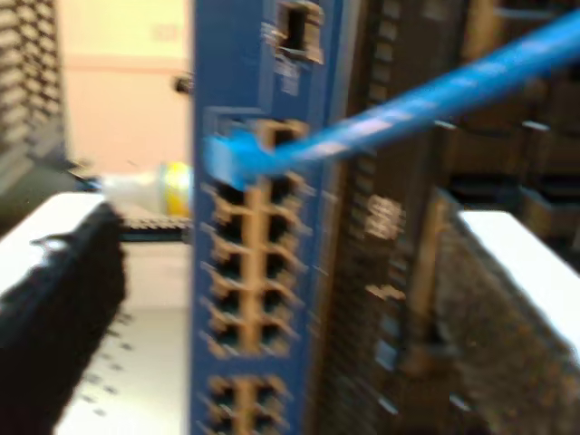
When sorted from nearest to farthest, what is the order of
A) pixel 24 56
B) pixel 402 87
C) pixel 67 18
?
pixel 402 87
pixel 24 56
pixel 67 18

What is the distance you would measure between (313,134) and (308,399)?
0.335 ft

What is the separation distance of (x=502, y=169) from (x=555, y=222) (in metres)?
0.025

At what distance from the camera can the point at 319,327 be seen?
7.58 inches

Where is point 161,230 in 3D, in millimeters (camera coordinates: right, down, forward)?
(-218, 25, 896)

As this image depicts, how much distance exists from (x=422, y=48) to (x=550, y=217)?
68mm

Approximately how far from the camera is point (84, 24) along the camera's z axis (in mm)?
2229

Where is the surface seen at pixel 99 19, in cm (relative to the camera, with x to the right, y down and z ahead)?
(-79.3, -78.8, 223.5)

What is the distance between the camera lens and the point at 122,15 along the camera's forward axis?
225.0 cm

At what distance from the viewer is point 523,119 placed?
0.164 m

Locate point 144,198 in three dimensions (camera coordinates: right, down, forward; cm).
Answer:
(-18.1, -2.1, 66.0)

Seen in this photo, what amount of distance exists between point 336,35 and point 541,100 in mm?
63

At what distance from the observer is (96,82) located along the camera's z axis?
7.616 feet

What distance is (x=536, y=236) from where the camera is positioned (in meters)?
0.176

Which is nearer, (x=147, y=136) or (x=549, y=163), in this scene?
(x=549, y=163)

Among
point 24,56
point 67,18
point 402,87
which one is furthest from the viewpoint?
point 67,18

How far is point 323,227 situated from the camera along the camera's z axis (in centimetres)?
18.0

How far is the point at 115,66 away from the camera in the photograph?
91.14 inches

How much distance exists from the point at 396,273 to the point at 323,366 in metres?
0.047

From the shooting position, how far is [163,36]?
2314 mm

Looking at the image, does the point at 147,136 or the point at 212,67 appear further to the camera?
the point at 147,136

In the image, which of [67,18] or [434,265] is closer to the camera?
[434,265]

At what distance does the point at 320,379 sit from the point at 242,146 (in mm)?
95
